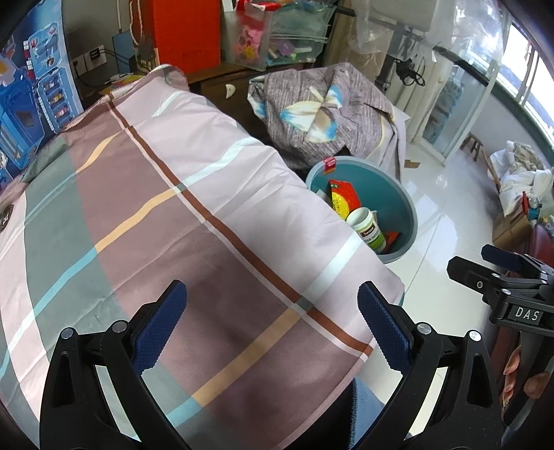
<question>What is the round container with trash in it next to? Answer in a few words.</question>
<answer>Next to the bed</answer>
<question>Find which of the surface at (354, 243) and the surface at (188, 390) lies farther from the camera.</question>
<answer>the surface at (354, 243)</answer>
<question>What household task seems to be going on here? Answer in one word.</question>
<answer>Tidying</answer>
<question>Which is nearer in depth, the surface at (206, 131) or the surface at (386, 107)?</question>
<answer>the surface at (206, 131)</answer>
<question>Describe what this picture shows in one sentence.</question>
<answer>Black gripper jaws reach over a bed with a striped, multicoloured sheet, beside a teal bin holding some trash on a shiny pale floor in a cluttered room.</answer>
